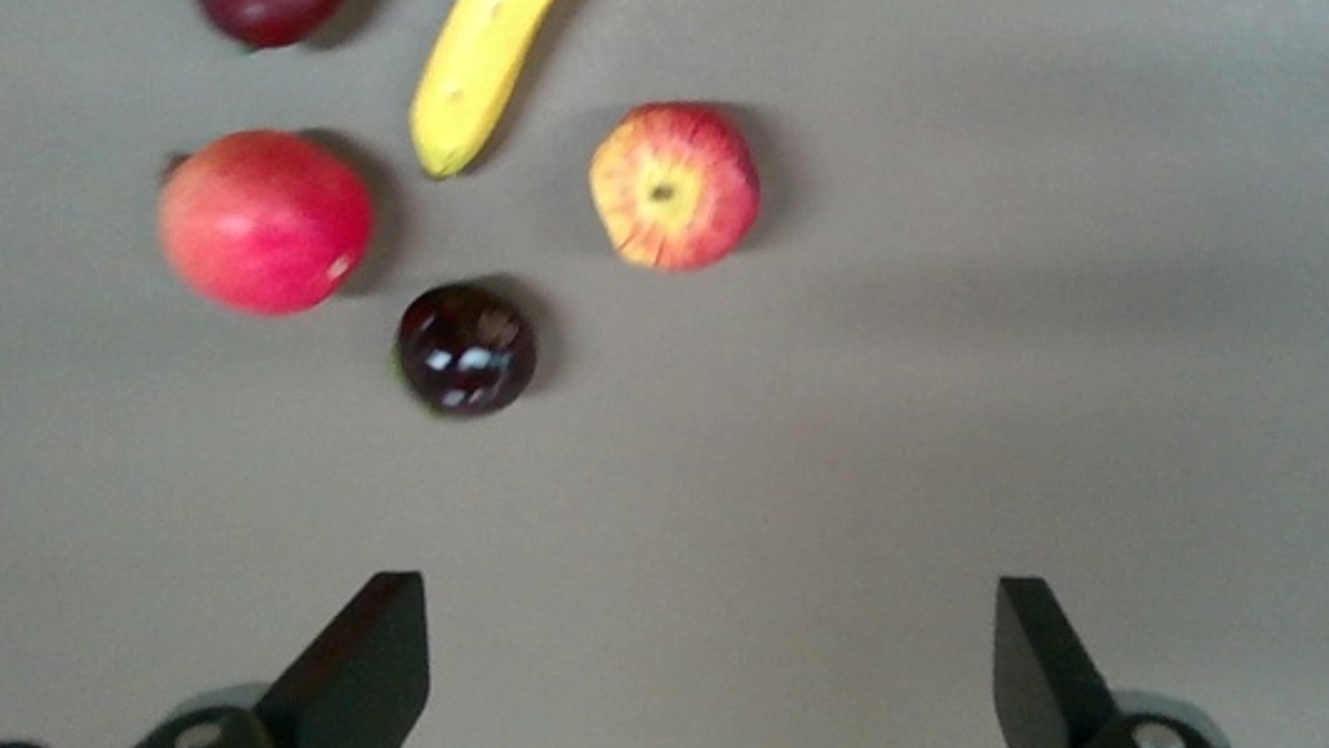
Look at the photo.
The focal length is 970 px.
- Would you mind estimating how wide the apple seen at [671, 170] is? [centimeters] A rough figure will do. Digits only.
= 6
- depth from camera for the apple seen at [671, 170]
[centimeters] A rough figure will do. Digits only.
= 38
